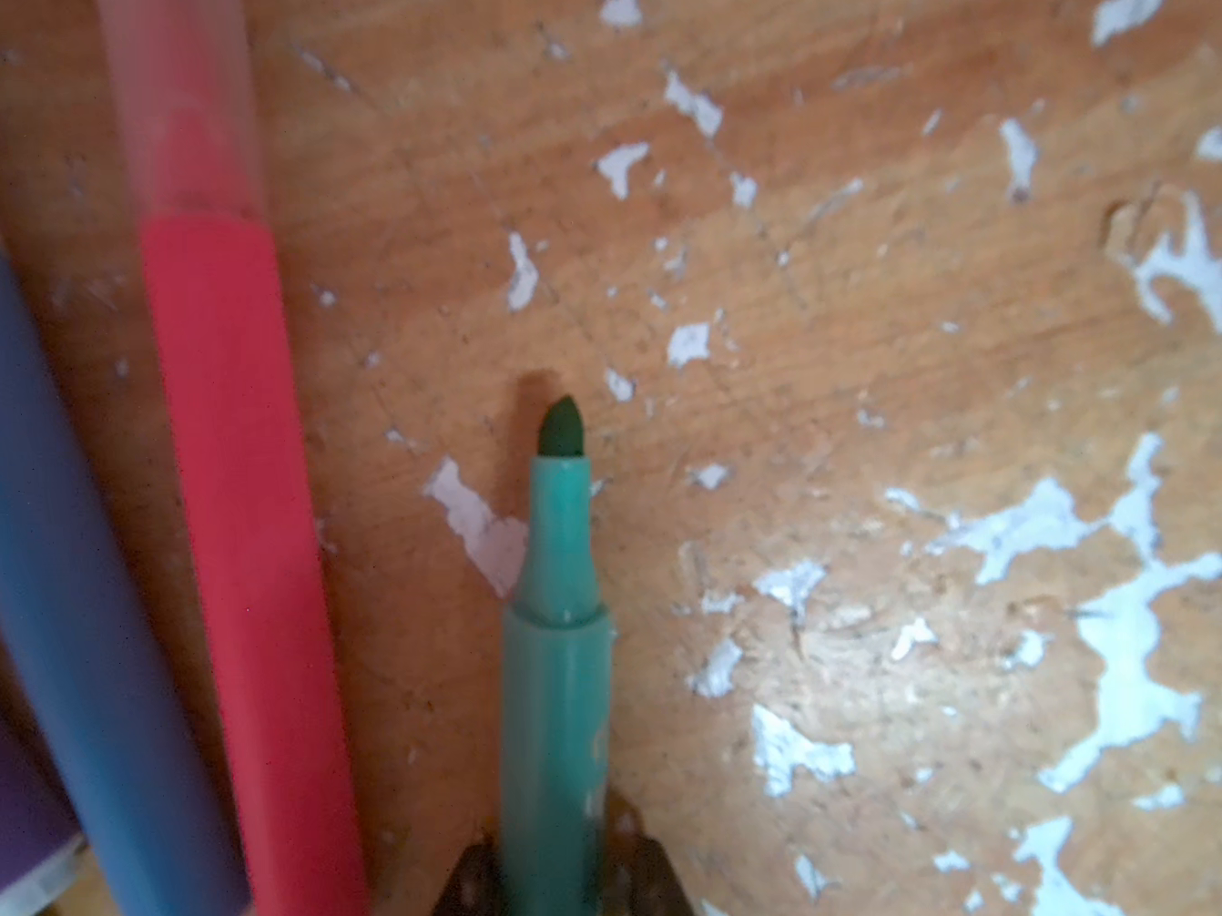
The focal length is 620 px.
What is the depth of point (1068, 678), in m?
0.089
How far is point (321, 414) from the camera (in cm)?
8.6
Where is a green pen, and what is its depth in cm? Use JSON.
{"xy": [558, 631], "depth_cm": 7.7}
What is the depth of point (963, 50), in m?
0.076
